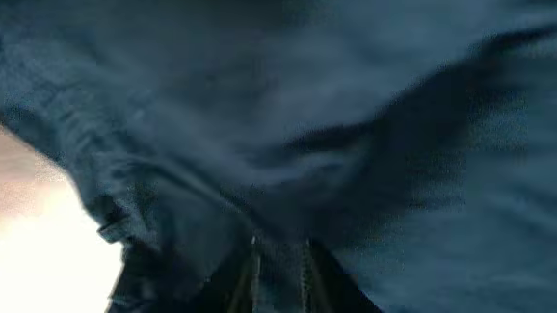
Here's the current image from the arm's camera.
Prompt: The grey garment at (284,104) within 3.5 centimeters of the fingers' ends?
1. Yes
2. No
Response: 2

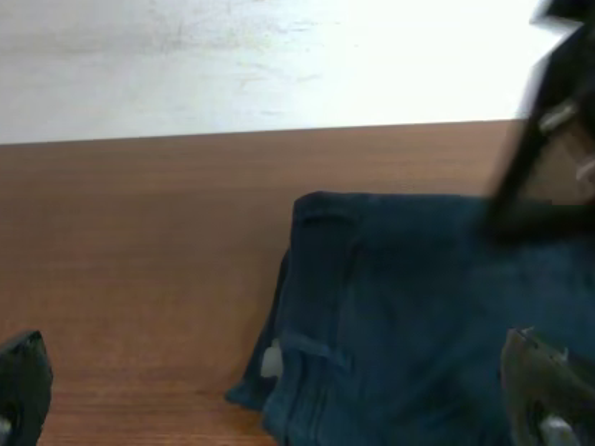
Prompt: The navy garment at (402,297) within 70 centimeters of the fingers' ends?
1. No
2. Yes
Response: 2

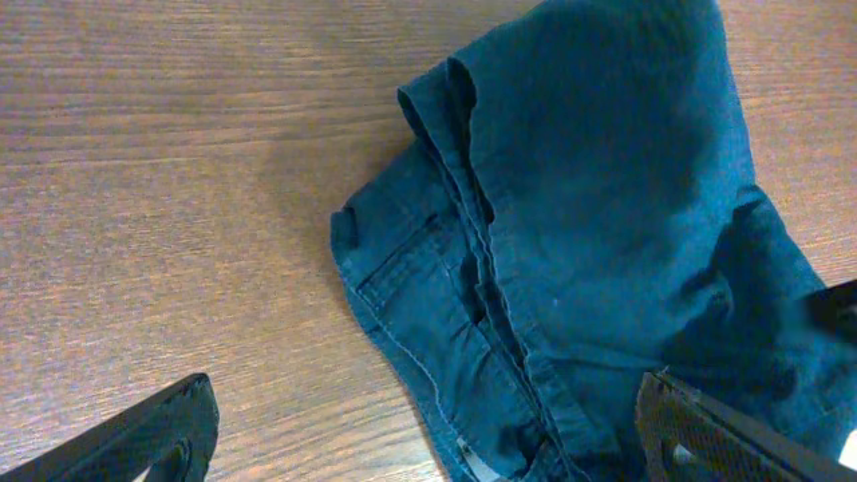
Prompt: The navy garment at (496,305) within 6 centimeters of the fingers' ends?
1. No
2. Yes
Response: 1

